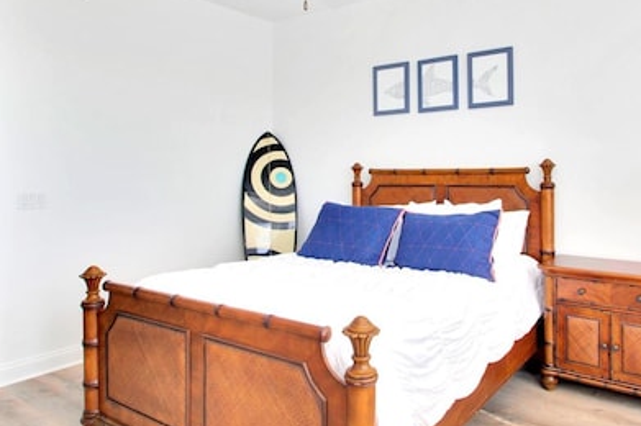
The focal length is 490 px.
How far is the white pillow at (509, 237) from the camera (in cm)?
319.1
